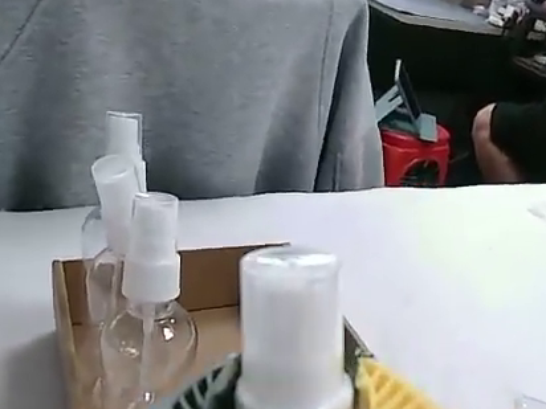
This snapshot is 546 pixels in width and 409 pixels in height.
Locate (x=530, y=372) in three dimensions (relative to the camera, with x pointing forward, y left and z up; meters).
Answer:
(0.399, -0.178, -0.116)

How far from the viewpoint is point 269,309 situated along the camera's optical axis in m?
0.106

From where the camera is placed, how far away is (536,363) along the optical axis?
0.408 m

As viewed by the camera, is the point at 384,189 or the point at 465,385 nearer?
the point at 465,385

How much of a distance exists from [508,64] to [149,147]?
1820mm

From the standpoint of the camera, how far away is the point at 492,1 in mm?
2165

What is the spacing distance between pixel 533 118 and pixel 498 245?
119.8 cm

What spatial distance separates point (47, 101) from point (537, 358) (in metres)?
0.411

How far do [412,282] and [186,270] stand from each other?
0.629 ft

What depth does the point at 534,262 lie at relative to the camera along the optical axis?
535mm

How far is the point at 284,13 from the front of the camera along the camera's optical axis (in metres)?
0.528

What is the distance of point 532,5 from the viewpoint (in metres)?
1.965

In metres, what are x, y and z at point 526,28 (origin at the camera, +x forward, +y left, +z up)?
(1.970, -0.832, 0.576)

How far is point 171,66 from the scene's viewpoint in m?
0.500

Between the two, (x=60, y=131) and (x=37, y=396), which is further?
(x=60, y=131)

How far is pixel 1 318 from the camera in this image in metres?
0.389

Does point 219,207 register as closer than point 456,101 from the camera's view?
Yes
